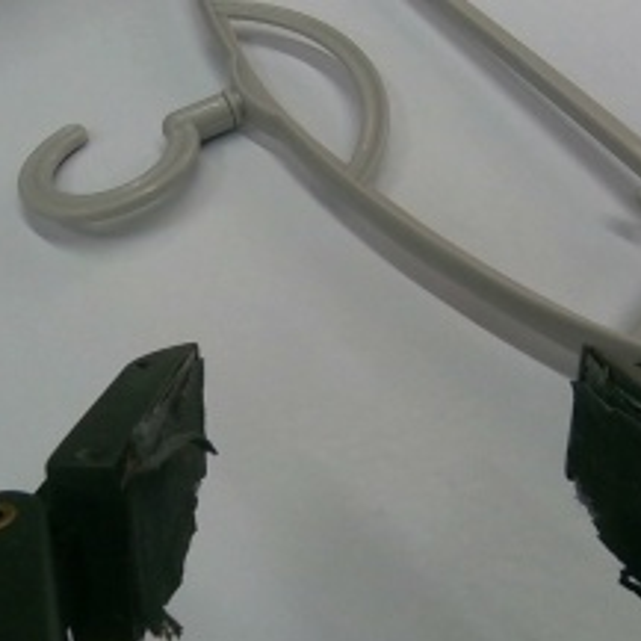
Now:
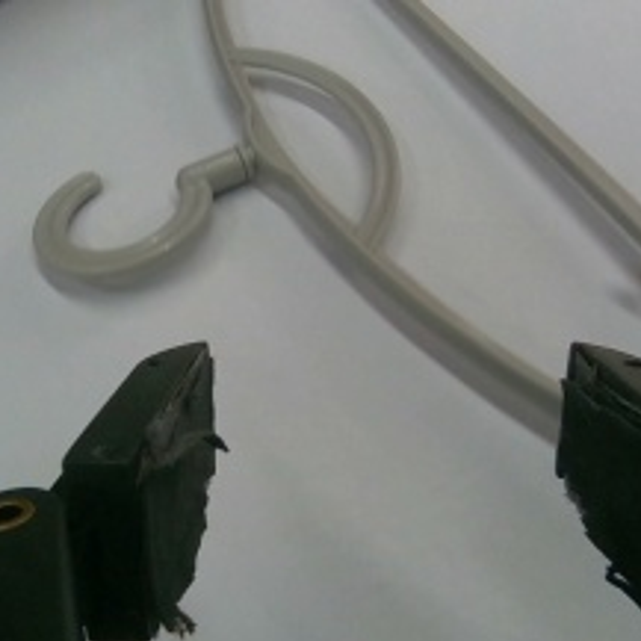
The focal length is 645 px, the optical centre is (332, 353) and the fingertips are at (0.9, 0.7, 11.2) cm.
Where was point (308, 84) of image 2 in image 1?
[295, 34]
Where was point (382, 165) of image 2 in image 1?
[371, 107]
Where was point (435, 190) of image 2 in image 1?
[426, 129]
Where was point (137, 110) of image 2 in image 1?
[122, 65]
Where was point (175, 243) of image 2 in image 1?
[162, 184]
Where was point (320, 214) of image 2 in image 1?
[310, 154]
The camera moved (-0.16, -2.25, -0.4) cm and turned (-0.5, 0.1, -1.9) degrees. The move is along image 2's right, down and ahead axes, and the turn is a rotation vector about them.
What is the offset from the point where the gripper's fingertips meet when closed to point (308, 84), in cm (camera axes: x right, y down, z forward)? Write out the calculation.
Same point in image 1: (295, 34)
Lens distortion: small
Without the rotation = (295, 34) rotated by (0.5, -0.1, 1.9) degrees = (304, 26)
Shift in y = 26 - 84 = -58 px
Pixels from centre = 26 - 353 = -327 px
Depth = (focal length · move down - pixels from centre · move ahead) / shift = (645 · (-2.25) - (-327) · (-0.4)) / (-58) = (-1451.25 - 130.8) / (-58) = -1582.05 / (-58) = 27.3 cm
Right of the camera = (x - centre x) · depth / focal length = (308 - 332) · 27.3 / 645 = -1.0 cm
Down from the camera = (y - centre y) · depth / focal length = (84 - 353) · 27.3 / 645 = -11.4 cm
From the fingertips = (right, down, depth) - fingertips = (-1.0, -11.4, 27.3) - (0.9, 0.7, 11.2) = (-1.9, -12.1, 16.1) cm
Would the fingertips close on that exact spot? no
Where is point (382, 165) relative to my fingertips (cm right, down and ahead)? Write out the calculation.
Same point in image 1: (371, 107)
Lens distortion: small
Without the rotation = (371, 107) rotated by (0.5, -0.1, 1.9) degrees = (378, 102)
Shift in y = 102 - 165 = -63 px
Pixels from centre = 102 - 353 = -251 px
Depth = (focal length · move down - pixels from centre · move ahead) / shift = (645 · (-2.25) - (-251) · (-0.4)) / (-63) = (-1451.25 - 100.4) / (-63) = -1551.65 / (-63) = 24.6 cm
Right of the camera = (x - centre x) · depth / focal length = (382 - 332) · 24.6 / 645 = 1.9 cm
Down from the camera = (y - centre y) · depth / focal length = (165 - 353) · 24.6 / 645 = -7.2 cm
From the fingertips = (right, down, depth) - fingertips = (1.9, -7.2, 24.6) - (0.9, 0.7, 11.2) = (1.0, -7.9, 13.4) cm
Would the fingertips close on that exact spot? no
